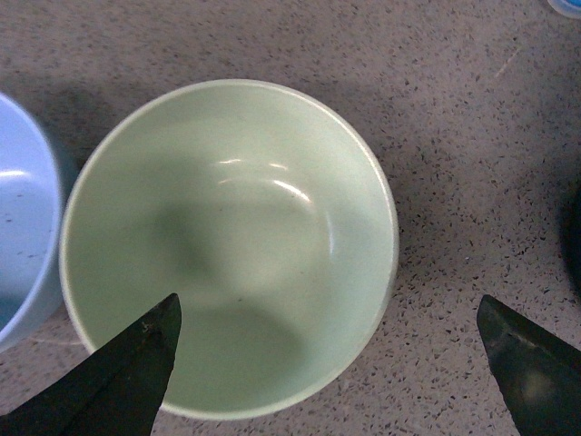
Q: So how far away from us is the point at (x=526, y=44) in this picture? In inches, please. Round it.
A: 8 in
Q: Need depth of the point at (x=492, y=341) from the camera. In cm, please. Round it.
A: 9 cm
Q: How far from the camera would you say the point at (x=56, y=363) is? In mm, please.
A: 192 mm
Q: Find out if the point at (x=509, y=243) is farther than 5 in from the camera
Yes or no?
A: Yes
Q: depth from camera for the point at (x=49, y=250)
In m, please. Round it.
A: 0.14 m
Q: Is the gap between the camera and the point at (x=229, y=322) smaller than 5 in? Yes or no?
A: No
